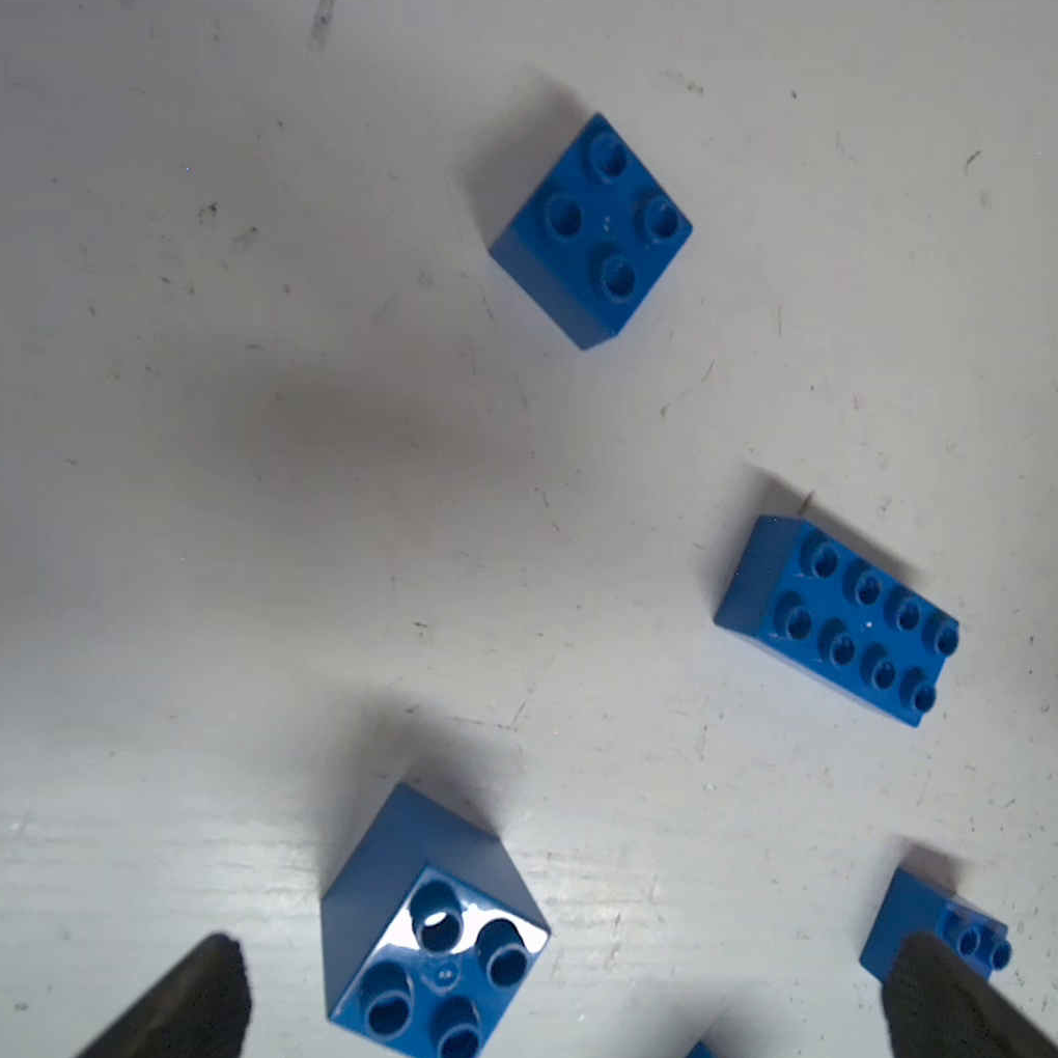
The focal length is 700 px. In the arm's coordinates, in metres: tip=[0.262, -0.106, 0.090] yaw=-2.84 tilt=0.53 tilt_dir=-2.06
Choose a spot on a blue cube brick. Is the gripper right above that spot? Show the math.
Blue cube brick: at (434, 930)
Where the gripper would land: (437, 760)
Error right in the image ≈ -0.009 m
Error up in the image ≈ -0.017 m
Image right, in the arm's axes = (cos(yaw), sin(yaw)) = (cos(-2.84), sin(-2.84)) = (-0.955, -0.297)
Image up, in the arm's axes = (-sin(yaw), cos(yaw)) = (0.297, -0.955)
Move = error right × image right + error up × image up = -0.009 × (-0.955, -0.297) + (-0.017) × (0.297, -0.955) = (0.004, 0.019) m
Target = tip + move = (0.262, -0.106) + (0.004, 0.019) = (0.266, -0.087) m
Length of the move = √(0.004² + 0.019²) = 0.019 m
Lined up (within 0.02 m)? 0.019 < 0.02, so yes
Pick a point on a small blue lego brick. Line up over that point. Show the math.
Small blue lego brick: at (592, 239)
Where the gripper would land: (437, 760)
Error right in the image ≈ 0.032 m
Error up in the image ≈ 0.110 m
Image right, in the arm's axes = (cos(yaw), sin(yaw)) = (cos(-2.84), sin(-2.84)) = (-0.955, -0.297)
Image up, in the arm's axes = (-sin(yaw), cos(yaw)) = (0.297, -0.955)
Move = error right × image right + error up × image up = 0.032 × (-0.955, -0.297) + 0.110 × (0.297, -0.955) = (0.002, -0.115) m
Target = tip + move = (0.262, -0.106) + (0.002, -0.115) = (0.264, -0.221) m
Length of the move = √(0.002² + (-0.115)²) = 0.115 m
Lined up before the move (within 0.02 m)? 0.115 ≥ 0.02, so no
